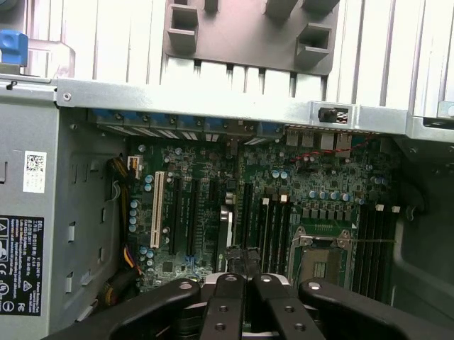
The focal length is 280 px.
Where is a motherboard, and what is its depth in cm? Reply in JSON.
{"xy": [287, 197], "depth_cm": 31.7}
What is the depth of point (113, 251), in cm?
30.1
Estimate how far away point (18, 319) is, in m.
0.177
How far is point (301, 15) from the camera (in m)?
0.340
